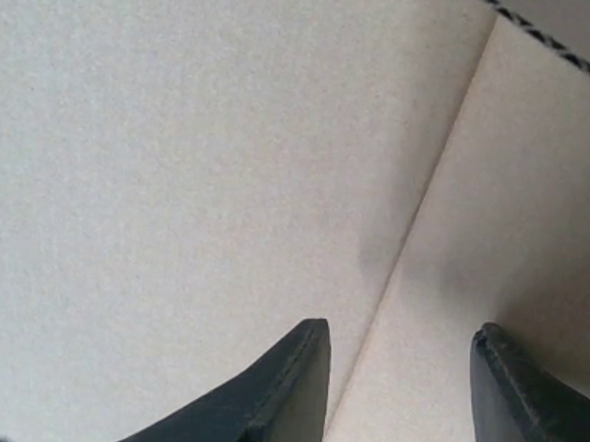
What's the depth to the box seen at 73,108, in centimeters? The box seen at 73,108 sits about 22.9cm away.
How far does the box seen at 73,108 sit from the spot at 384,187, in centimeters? Looks like 12.2cm.
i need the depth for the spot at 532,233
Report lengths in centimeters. It's roughly 12.7cm from the lens.
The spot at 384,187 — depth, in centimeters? Roughly 15.3cm.
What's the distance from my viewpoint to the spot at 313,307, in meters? It's 0.186m away.
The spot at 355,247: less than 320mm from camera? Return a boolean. true
